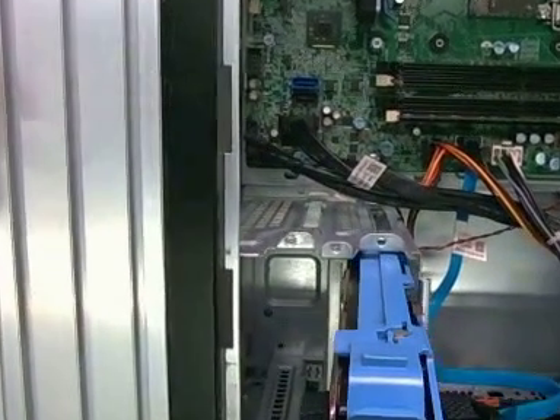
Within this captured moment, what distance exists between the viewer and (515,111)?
341 millimetres

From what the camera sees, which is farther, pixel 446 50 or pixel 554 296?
pixel 554 296

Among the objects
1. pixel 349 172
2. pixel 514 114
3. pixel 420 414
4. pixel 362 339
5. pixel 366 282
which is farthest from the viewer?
pixel 514 114

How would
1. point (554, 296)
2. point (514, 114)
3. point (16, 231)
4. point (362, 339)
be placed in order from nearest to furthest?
point (362, 339) < point (514, 114) < point (554, 296) < point (16, 231)

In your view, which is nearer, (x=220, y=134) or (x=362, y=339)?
(x=362, y=339)

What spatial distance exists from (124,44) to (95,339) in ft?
0.665

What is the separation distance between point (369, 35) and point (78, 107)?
19.6cm

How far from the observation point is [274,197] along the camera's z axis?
0.382m

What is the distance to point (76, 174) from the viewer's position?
403mm

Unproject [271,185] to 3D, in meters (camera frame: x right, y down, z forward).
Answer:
(-0.005, -0.016, 0.383)

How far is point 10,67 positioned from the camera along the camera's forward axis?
395mm

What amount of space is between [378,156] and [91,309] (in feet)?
0.738

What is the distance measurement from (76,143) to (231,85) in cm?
21.9

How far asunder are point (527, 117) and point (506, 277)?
0.372 ft

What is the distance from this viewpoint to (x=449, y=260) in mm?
319

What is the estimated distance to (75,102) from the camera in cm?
39.4

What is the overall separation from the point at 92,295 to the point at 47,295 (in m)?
0.031

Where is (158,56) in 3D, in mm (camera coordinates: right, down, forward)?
(-43, -55, 210)

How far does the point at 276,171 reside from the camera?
0.377 meters

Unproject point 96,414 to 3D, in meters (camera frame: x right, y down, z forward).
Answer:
(-0.129, 0.146, 0.431)

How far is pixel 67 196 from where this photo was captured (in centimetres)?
40.6

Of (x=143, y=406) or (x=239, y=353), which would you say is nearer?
(x=239, y=353)

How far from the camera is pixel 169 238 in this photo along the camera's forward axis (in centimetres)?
21.9
